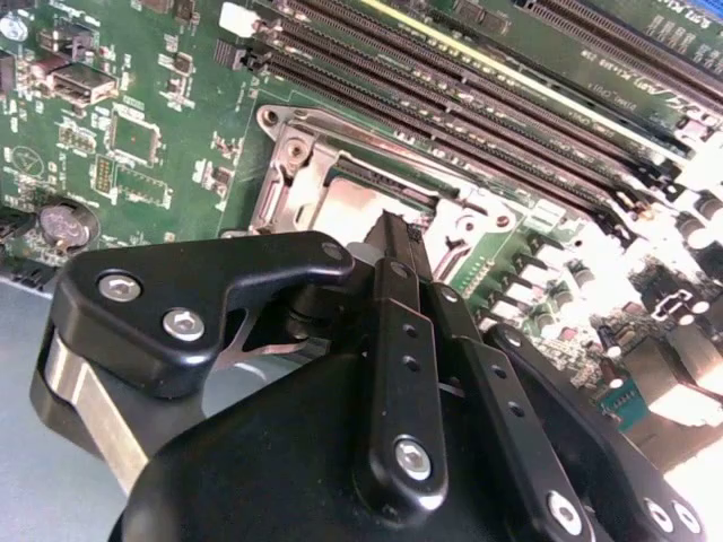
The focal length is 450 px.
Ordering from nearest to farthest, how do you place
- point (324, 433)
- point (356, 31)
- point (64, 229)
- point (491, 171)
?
point (324, 433) < point (356, 31) < point (491, 171) < point (64, 229)

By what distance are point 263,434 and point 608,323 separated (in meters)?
0.18

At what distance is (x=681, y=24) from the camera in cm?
13.1

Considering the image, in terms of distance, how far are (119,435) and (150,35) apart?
133 millimetres

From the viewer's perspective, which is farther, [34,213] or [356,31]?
[34,213]

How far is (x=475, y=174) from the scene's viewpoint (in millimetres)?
162

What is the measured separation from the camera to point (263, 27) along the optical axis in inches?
5.03

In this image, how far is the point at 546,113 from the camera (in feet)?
0.47

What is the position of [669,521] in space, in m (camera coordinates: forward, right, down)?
(0.078, 0.055, 0.045)

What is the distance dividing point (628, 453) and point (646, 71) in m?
0.11

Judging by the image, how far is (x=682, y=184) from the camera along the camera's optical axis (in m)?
0.14

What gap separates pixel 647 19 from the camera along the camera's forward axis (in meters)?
0.13

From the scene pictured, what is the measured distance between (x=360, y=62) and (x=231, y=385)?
0.15 meters

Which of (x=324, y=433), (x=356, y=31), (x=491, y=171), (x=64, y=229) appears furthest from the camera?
(x=64, y=229)

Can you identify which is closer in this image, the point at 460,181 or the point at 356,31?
the point at 356,31

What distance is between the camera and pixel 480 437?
79 mm

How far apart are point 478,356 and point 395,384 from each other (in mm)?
27

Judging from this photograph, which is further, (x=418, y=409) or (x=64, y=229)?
(x=64, y=229)

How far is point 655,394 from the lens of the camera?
183 millimetres

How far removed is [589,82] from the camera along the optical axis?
0.463 ft

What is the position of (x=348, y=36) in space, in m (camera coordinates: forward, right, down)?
(0.137, -0.004, -0.071)

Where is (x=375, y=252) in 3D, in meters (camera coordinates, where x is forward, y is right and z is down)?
(0.135, 0.005, -0.005)

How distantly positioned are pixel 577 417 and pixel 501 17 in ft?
0.37
